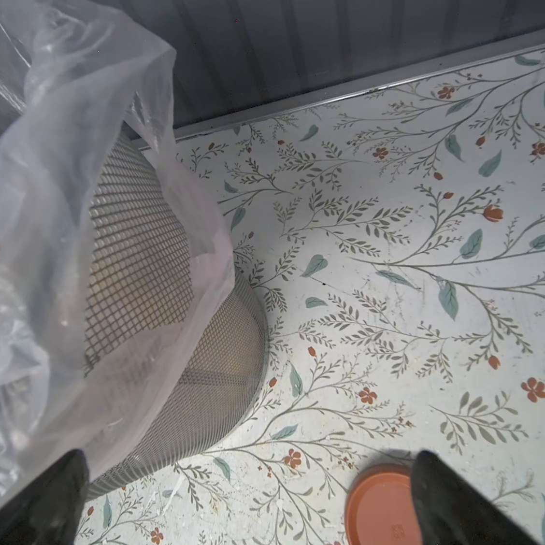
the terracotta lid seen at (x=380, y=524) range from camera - 27 centimeters
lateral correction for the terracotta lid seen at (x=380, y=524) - right
